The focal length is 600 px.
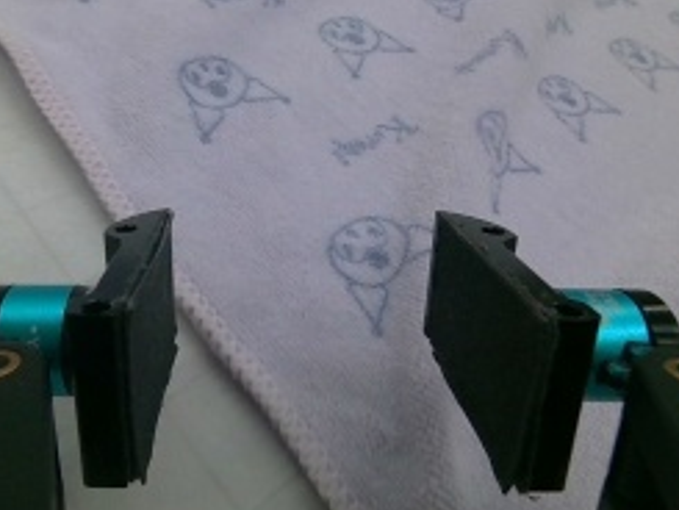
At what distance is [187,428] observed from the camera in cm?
10.5

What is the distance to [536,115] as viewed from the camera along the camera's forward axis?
0.196 m

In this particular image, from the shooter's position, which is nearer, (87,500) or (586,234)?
(87,500)

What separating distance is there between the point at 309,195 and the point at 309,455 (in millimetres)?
56

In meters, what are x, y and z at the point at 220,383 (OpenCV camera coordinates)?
(-0.023, 0.024, 0.112)

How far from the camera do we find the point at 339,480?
0.358 ft

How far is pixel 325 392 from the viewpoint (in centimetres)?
11.9

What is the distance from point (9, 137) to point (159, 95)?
0.124 feet

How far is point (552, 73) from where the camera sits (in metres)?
0.214

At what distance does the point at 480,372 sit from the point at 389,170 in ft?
0.254

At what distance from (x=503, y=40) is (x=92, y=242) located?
15.8cm

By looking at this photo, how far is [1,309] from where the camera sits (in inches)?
2.71

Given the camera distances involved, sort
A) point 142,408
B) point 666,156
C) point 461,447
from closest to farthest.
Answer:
point 142,408 → point 461,447 → point 666,156

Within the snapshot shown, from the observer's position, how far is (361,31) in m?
0.189

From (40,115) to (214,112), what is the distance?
0.042 metres

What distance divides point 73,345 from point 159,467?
4.2 centimetres

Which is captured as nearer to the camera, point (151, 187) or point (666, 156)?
point (151, 187)

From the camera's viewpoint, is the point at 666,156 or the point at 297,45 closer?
the point at 297,45

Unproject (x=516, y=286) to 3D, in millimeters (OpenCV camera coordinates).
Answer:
(22, 4, 80)

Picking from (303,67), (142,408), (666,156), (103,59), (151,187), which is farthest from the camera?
(666,156)

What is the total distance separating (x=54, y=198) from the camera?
120 mm

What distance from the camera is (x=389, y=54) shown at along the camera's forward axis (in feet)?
0.612

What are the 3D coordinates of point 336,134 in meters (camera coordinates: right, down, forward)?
(-0.001, -0.032, 0.159)
